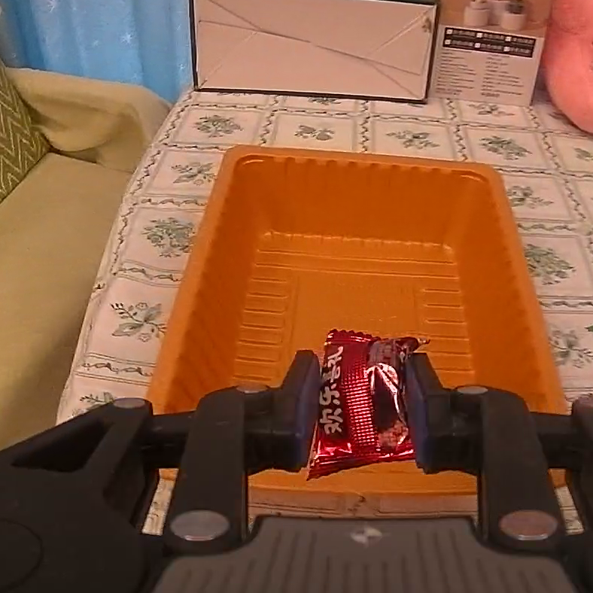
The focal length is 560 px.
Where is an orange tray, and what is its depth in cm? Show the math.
Location: (229, 235)
Edges: (182, 279), (529, 278)
Span in the image = √((529 - 182)² + (279 - 278)²) = 347 px
Physical span ≈ 21.7 cm
Distance = focal length · physical span / span in the image = 560 · 21.7 / 347 = 35.0 cm
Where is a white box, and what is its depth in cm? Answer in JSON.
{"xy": [312, 43], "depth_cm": 60.1}
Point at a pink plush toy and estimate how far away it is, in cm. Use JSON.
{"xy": [587, 62], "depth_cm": 63.0}
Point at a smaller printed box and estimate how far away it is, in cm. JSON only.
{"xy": [489, 28], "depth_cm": 61.2}
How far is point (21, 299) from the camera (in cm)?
79.6
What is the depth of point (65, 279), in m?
0.845
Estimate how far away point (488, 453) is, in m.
0.080
